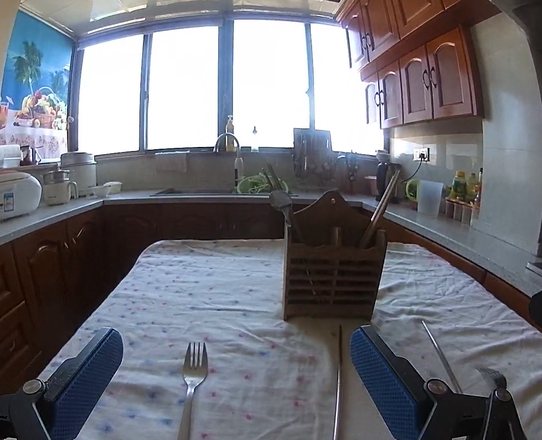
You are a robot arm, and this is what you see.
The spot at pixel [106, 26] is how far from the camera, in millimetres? 1676 millimetres
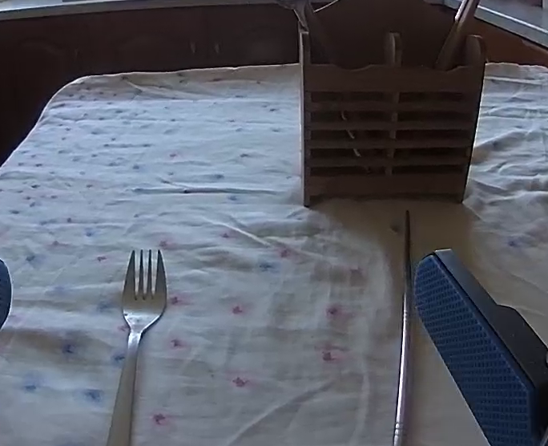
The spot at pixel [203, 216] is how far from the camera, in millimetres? 384 millimetres
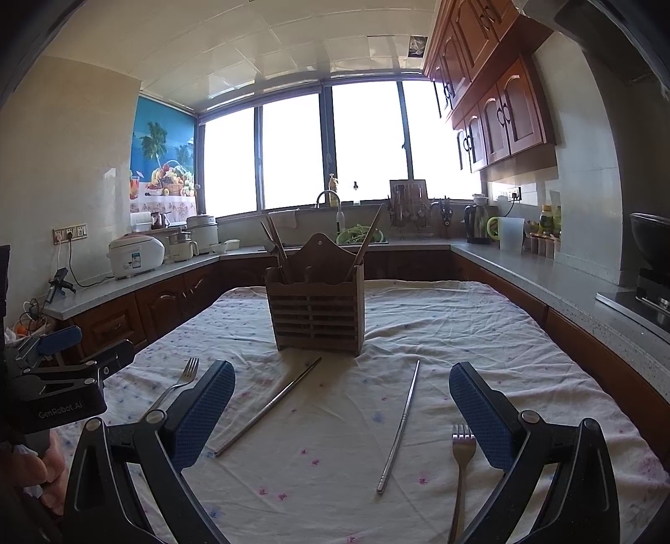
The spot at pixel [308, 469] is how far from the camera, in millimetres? 188 millimetres
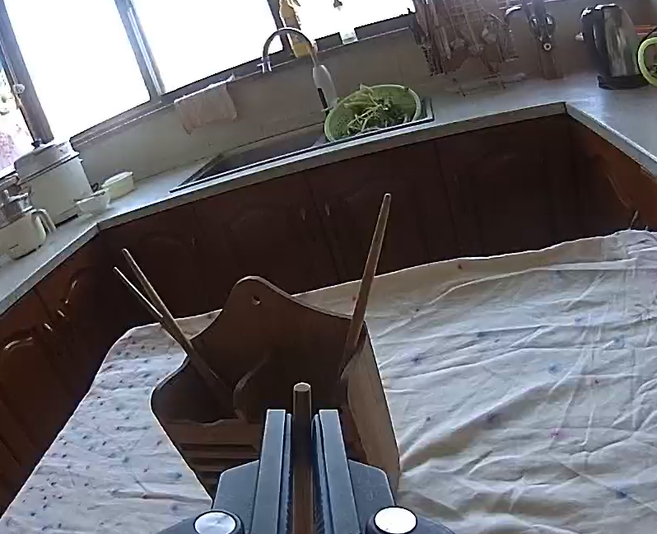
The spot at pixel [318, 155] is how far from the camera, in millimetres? 1303 millimetres
